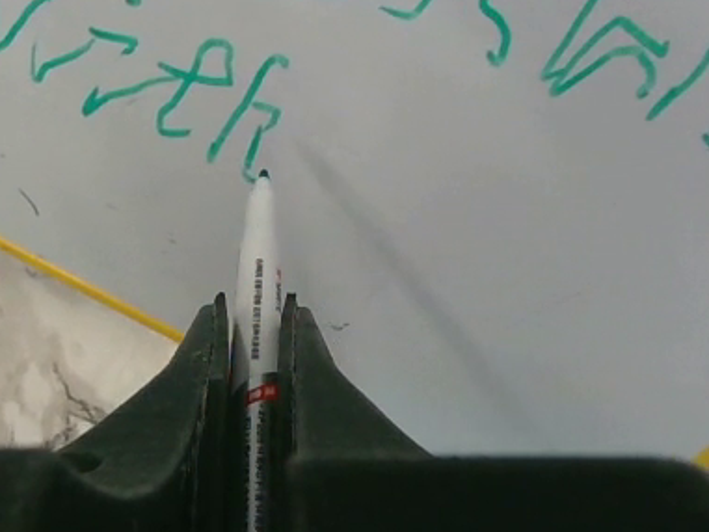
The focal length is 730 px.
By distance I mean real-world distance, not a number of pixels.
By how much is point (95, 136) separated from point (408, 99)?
113mm

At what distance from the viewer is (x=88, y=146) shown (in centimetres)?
25.7

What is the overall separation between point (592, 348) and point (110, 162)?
18.4cm

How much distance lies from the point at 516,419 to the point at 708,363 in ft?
0.226

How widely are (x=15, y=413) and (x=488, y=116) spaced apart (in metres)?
0.268

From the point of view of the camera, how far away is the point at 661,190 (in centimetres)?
23.1

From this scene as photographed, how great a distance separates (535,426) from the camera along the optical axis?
0.285 meters

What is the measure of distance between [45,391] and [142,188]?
0.145 metres

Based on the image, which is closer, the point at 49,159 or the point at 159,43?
the point at 159,43

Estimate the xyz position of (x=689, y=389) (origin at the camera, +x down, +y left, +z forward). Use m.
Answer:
(0.043, -0.116, 0.266)

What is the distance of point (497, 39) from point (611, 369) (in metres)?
0.124

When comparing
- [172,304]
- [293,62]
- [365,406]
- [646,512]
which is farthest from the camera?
[172,304]

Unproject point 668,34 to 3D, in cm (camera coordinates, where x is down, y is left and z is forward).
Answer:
(-6.5, -8.8, 20.8)

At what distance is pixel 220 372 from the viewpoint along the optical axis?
0.362 feet

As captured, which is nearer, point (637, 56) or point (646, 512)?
point (646, 512)

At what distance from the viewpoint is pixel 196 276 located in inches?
10.87

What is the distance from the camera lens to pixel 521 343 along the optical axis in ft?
0.873

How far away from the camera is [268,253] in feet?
0.533

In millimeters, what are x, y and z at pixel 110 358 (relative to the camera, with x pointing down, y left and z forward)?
(45, 118, 348)

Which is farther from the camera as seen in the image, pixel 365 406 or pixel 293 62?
pixel 293 62

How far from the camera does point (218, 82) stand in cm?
23.6

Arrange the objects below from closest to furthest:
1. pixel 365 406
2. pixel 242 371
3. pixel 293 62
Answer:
pixel 365 406 < pixel 242 371 < pixel 293 62

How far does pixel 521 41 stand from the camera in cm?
21.5
